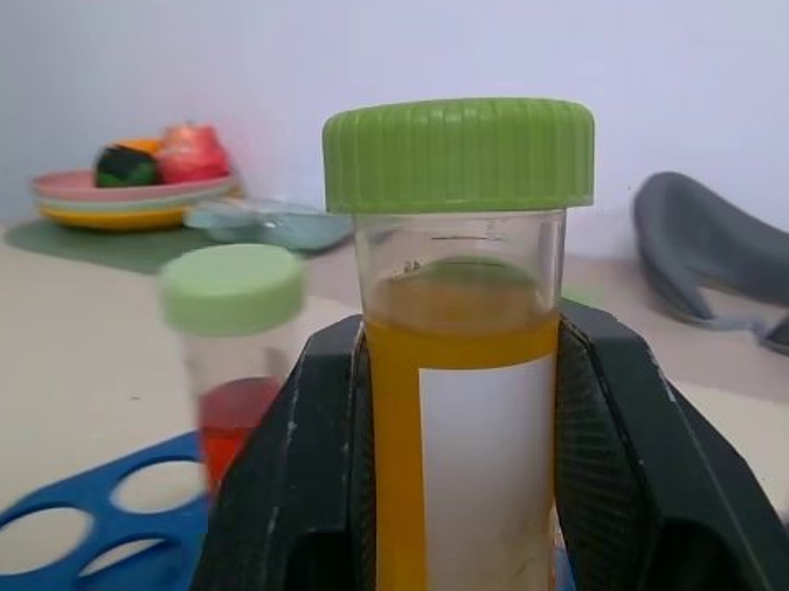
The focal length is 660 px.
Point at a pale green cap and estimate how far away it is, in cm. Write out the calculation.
Pixel: (245, 288)
Endpoints: (160, 290), (304, 290)
Apparent span = 304 - 160 = 144 px
Actual span ≈ 3.3 cm
Distance from the camera = focal length · actual span / apparent span = 660 · 3.3 / 144 = 15.1 cm
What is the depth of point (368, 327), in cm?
8.4
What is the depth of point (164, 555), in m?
0.171
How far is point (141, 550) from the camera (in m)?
0.171
